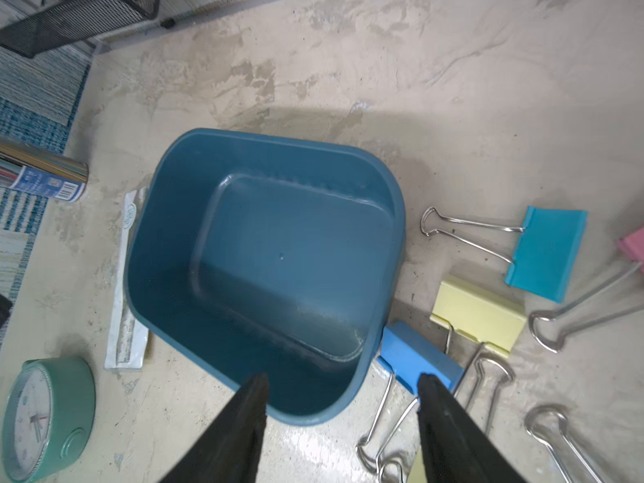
Based on the hand-eye camera, up or down to aim at the green alarm clock? Answer: Down
How far does the hand have to reach forward to get level with the green alarm clock? Report lengths in cm. Answer: 13.0 cm
Is the gripper more to the left than the green alarm clock is? Answer: No
